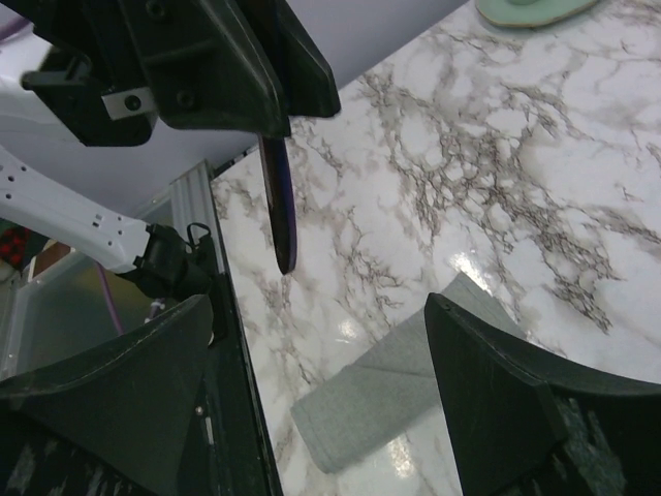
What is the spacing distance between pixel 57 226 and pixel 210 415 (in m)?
0.30

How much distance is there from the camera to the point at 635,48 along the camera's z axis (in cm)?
49.6

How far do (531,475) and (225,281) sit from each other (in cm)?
59.6

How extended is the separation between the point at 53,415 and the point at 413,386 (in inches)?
15.17

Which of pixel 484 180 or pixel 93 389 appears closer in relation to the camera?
pixel 93 389

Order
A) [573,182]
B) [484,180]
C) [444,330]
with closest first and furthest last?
[444,330] → [573,182] → [484,180]

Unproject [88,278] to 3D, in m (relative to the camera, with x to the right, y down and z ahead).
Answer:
(-0.496, 0.057, 0.814)

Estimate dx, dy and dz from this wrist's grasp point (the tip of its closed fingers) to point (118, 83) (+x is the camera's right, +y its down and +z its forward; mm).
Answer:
(-80, -86, 11)

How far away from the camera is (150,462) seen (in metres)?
0.10

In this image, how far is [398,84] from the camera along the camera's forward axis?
2.160ft

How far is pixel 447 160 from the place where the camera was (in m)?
0.55

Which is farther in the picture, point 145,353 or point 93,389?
point 145,353

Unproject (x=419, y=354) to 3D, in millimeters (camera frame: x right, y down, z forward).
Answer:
(92, 111, 431)

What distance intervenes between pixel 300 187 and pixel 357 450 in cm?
39.6

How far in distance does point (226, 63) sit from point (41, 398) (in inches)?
3.61

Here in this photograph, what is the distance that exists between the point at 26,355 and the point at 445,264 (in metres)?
0.82

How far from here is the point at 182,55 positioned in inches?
5.46

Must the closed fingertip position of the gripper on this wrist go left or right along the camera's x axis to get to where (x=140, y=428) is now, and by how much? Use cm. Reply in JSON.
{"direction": "left", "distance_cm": 4.0}

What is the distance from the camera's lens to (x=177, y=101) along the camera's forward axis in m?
0.15

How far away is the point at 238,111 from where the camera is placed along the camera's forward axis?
12.0 cm

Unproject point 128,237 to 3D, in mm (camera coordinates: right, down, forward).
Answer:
(-256, -16, 505)

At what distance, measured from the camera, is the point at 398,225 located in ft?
1.76

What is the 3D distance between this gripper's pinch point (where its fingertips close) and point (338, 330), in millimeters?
369

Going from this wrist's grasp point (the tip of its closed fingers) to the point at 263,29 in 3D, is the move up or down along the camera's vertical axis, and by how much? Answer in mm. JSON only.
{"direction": "up", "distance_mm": 78}

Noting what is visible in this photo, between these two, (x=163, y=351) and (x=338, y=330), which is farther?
(x=338, y=330)

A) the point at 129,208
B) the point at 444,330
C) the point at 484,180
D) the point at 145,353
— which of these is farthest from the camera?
the point at 129,208

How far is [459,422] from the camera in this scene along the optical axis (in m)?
0.11
